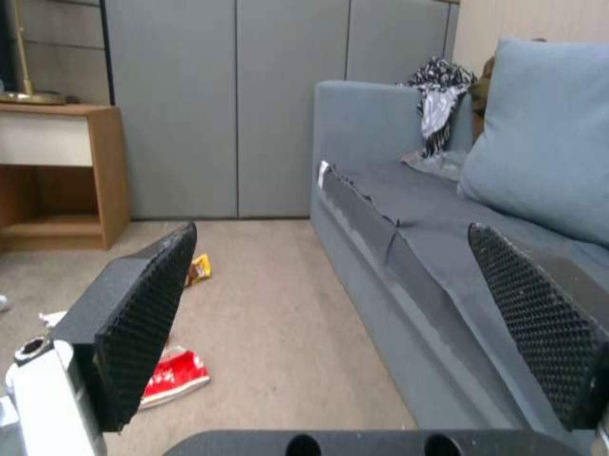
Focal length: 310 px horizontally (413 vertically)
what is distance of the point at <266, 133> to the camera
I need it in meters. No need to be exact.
The depth is 1.51 meters.
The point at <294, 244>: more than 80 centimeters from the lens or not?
yes
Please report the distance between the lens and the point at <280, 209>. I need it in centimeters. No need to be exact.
The camera is 162 centimeters from the point at <280, 209>.
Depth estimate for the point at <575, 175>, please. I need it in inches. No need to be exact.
Depth: 31 inches.
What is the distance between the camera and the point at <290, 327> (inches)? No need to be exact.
35 inches from the camera.
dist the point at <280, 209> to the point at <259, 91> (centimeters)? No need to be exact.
About 45 centimeters.
